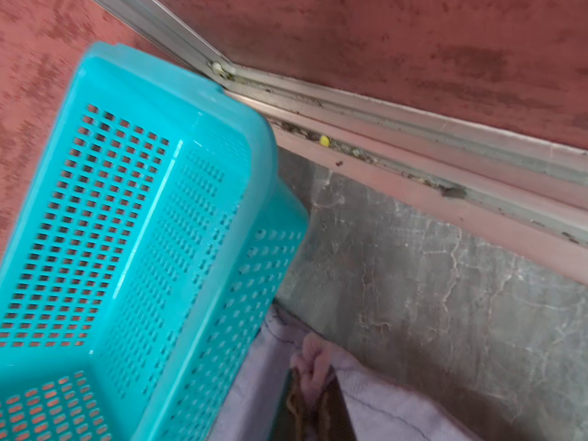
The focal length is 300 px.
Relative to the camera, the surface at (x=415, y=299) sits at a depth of 0.19 meters.
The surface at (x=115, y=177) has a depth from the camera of 0.33 meters.
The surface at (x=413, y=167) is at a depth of 0.22 meters.
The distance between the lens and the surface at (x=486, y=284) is 0.17 meters.
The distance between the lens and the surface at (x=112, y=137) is 0.31 meters.
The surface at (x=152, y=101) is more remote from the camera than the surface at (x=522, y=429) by 0.13 meters.
